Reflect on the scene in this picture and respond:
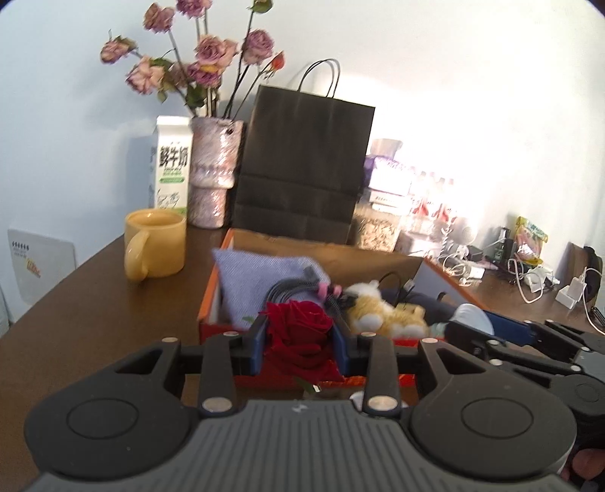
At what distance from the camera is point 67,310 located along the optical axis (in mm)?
246

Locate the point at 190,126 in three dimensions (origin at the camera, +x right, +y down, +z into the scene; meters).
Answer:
(-0.227, -0.259, 0.511)

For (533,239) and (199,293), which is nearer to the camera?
(199,293)

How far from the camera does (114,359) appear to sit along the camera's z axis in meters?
0.213

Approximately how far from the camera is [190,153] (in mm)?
505

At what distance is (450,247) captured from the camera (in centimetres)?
72.9

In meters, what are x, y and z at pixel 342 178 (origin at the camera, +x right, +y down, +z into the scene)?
(0.089, -0.155, 0.572)

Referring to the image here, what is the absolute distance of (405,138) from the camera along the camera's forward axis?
652 mm

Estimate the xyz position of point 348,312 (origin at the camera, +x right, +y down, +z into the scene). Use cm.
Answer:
(5.2, 6.4, 29.5)

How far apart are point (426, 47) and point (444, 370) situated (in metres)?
0.817

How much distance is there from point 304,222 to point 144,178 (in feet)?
1.460

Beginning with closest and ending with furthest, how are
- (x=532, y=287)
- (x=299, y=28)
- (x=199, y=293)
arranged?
(x=199, y=293) → (x=299, y=28) → (x=532, y=287)

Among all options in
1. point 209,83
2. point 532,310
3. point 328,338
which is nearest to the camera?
point 328,338

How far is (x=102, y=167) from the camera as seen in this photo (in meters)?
0.624

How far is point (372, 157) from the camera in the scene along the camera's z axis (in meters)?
0.555

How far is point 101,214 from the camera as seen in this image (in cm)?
67.1

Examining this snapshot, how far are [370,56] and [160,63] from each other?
0.492 metres

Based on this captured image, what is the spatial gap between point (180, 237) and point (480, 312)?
0.376m

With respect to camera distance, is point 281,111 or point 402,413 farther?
point 281,111

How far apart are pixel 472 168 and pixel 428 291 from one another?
0.500 meters

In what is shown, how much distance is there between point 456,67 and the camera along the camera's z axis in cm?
57.6

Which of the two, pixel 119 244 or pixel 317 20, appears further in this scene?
pixel 317 20

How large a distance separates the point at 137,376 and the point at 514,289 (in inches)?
32.90
